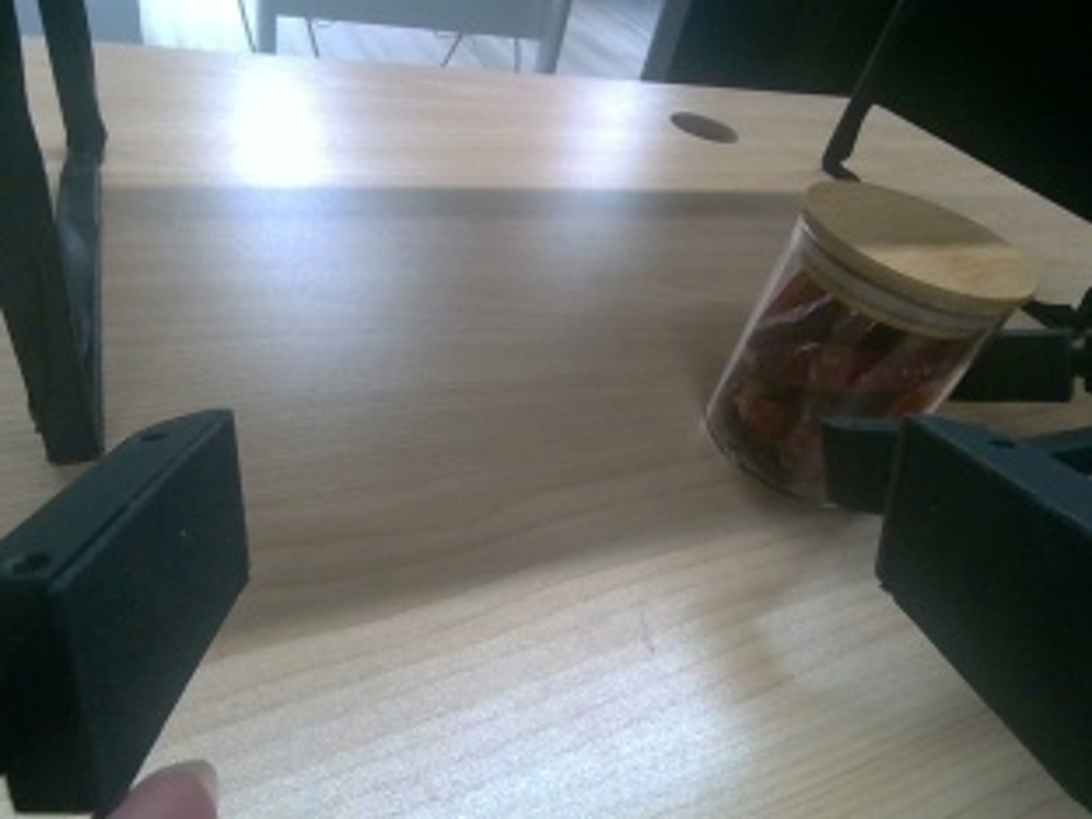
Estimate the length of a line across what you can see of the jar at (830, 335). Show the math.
Physical size: about 4.6 cm
Edges: (757, 302), (948, 389)
Size in pixels = sqrt((948 - 757)^2 + (389 - 302)^2) = 210 px
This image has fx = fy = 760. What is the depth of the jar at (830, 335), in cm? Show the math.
Distance = focal length * physical size / size in pixels = 760 * 4.6 / 210 = 16.6 cm
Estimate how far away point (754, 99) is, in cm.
47.0
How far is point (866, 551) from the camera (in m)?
0.180
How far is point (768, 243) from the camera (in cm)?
30.5
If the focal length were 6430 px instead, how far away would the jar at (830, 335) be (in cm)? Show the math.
Distance = focal length * physical size / size in pixels = 6430 * 4.6 / 210 = 140.8 cm
